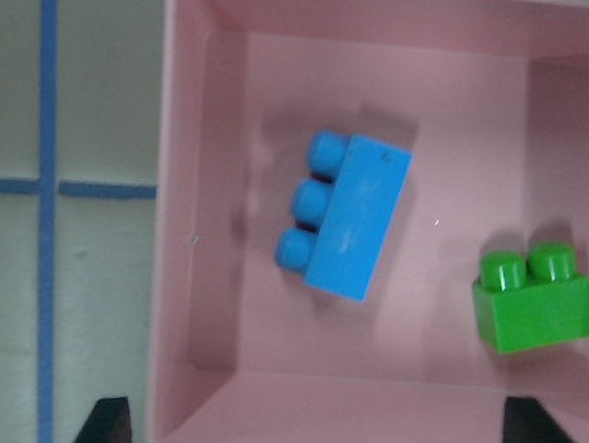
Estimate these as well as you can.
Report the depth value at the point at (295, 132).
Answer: Approx. 385 mm
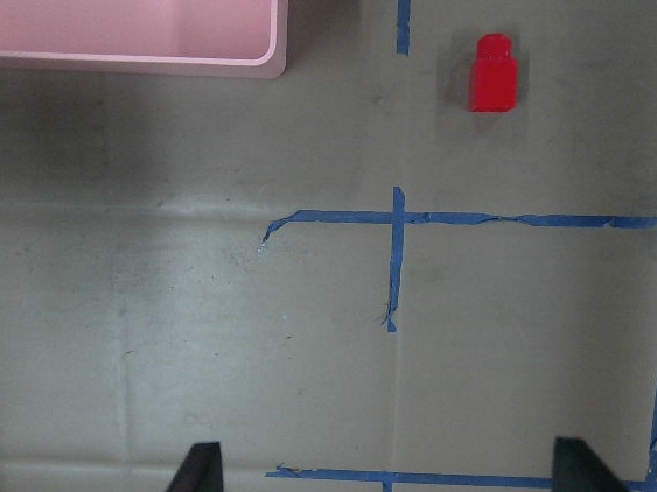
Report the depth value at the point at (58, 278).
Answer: Approx. 496 mm
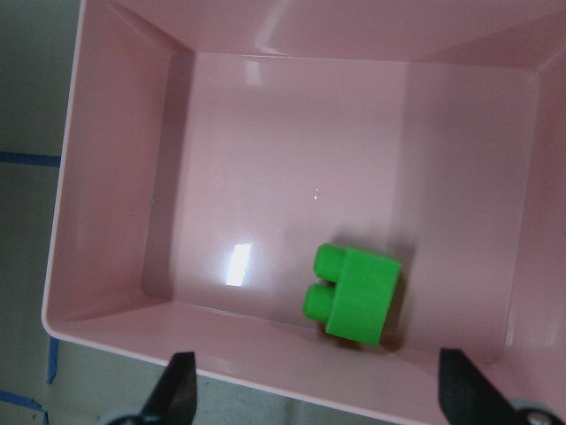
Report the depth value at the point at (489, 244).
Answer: Approx. 307 mm
